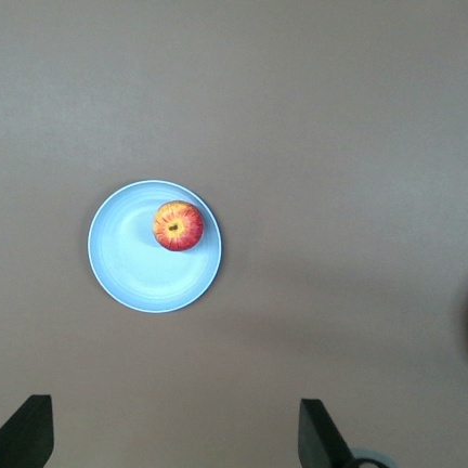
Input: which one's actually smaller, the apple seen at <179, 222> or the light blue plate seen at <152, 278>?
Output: the apple
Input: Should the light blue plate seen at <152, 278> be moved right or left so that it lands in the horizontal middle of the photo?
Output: right
